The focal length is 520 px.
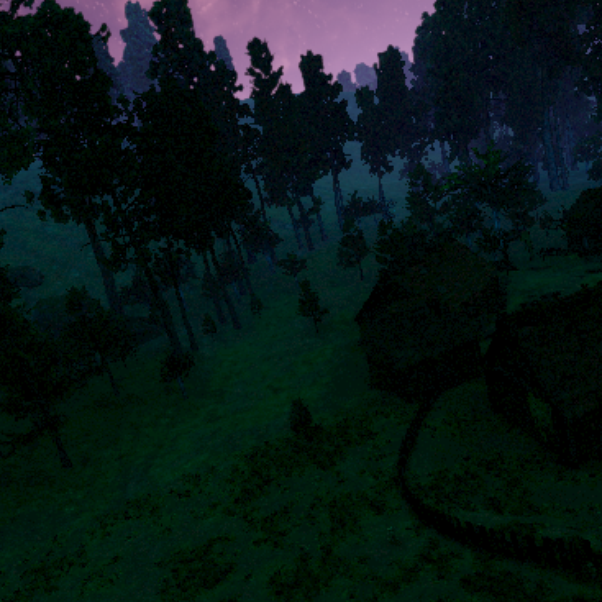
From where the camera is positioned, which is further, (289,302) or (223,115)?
(223,115)

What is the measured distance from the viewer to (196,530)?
29.9 meters

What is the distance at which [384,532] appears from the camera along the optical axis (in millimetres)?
25174

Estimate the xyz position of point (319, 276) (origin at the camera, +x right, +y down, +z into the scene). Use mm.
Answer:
(2329, -3379, 80051)

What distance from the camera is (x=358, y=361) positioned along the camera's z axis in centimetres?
4855

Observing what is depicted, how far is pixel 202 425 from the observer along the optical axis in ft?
145

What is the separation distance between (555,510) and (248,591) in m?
15.4

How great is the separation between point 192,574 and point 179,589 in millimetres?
982

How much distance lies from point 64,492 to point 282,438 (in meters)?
16.8

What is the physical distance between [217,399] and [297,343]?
1277cm

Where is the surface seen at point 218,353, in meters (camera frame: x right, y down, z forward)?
(-9.71, 6.28, 59.73)

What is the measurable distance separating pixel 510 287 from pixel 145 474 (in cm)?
4176

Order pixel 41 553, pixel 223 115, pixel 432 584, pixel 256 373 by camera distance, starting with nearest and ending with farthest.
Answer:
pixel 432 584 < pixel 41 553 < pixel 256 373 < pixel 223 115

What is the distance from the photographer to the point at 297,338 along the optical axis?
6005cm

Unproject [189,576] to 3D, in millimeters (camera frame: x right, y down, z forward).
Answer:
(-5902, 14461, 26278)

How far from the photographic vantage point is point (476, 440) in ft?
111

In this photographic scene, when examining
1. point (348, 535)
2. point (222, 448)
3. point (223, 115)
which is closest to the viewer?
point (348, 535)

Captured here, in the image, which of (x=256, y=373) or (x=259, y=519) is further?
(x=256, y=373)

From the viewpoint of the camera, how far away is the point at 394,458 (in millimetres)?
31823

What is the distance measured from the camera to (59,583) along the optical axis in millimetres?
28103

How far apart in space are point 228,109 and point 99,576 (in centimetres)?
6539

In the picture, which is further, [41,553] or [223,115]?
[223,115]

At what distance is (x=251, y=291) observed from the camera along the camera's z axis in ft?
245
